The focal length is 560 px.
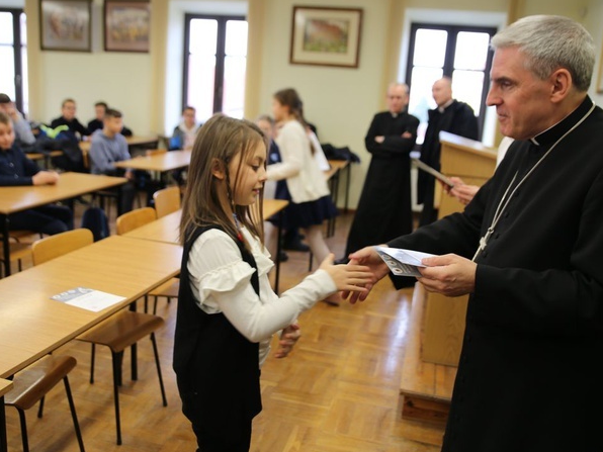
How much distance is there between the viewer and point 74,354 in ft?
10.8

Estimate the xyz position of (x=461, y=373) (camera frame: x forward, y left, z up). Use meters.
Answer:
(1.45, -0.41, -0.38)

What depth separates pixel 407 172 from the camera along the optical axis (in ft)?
16.1

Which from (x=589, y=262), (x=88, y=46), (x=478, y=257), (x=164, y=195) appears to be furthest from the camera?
(x=88, y=46)

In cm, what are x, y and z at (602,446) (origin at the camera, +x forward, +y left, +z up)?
(132, -69, -51)

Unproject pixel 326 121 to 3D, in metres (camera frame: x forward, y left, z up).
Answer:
(7.96, -0.35, 1.47)

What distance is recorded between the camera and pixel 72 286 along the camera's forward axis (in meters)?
2.29

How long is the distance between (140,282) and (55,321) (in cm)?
51

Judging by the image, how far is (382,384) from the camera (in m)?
3.17

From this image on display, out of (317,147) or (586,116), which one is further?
(317,147)

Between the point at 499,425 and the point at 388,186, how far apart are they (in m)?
3.64

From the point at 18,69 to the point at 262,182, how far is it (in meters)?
9.51

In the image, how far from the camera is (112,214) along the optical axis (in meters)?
6.99

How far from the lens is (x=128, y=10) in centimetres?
829

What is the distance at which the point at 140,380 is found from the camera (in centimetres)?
303

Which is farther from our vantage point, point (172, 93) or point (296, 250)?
point (172, 93)

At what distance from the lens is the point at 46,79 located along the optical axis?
879 centimetres

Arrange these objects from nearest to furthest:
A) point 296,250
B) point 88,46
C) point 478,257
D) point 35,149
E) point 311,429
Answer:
point 478,257 → point 311,429 → point 296,250 → point 35,149 → point 88,46

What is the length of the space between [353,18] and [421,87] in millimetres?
1402

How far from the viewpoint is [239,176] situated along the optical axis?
62.2 inches

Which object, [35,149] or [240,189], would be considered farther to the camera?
[35,149]

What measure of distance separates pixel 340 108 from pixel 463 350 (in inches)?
264

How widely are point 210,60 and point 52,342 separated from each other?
768 centimetres
